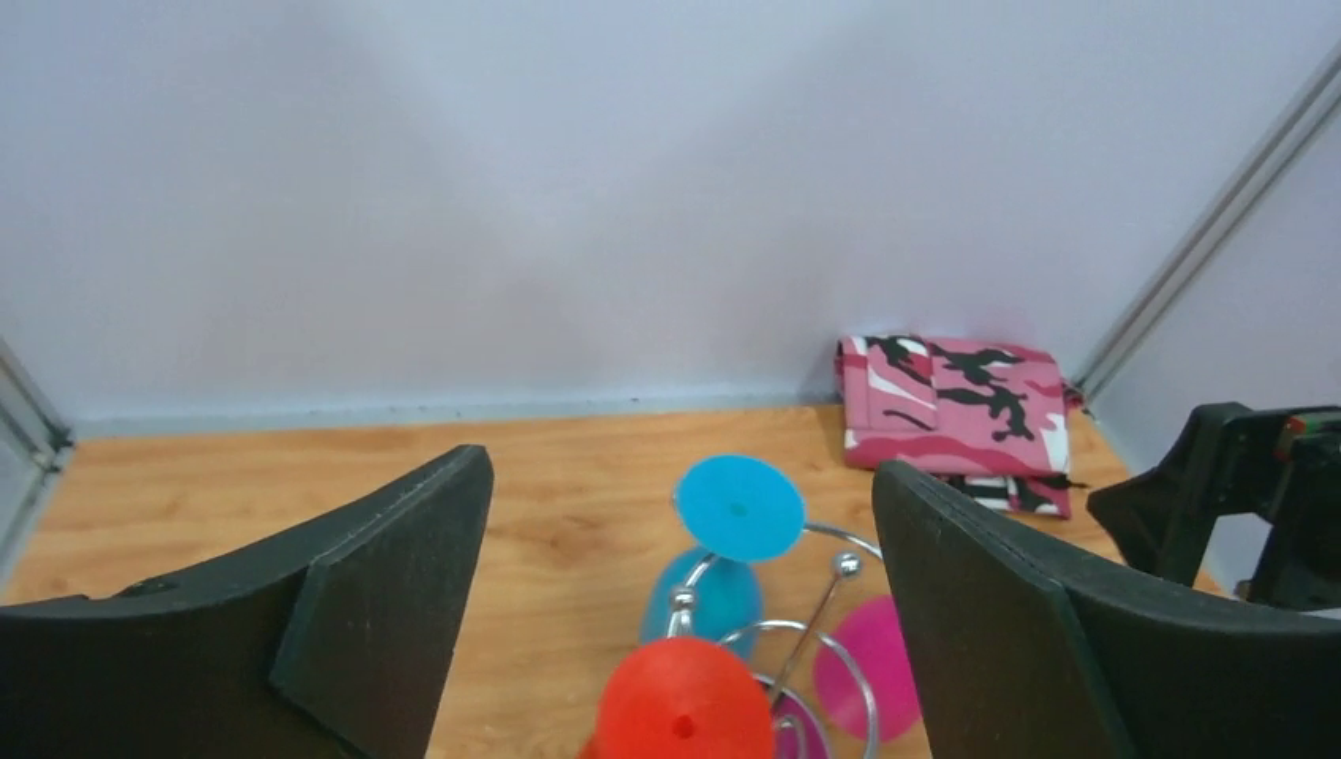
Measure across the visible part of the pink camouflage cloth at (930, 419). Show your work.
True size ≈ 23.2 cm
Edges: (844, 411), (1066, 434)
Size in pixels = √((1066 − 844)² + (434 − 411)²) = 223 px
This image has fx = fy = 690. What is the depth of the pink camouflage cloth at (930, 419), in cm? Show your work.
Distance = focal length × true size ÷ size in pixels = 690 × 23.2 ÷ 223 = 71.8 cm
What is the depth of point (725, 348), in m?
0.76
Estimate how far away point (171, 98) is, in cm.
46.7
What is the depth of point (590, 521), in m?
0.65
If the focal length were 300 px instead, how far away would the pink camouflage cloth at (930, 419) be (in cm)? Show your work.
Distance = focal length × true size ÷ size in pixels = 300 × 23.2 ÷ 223 = 31.2 cm
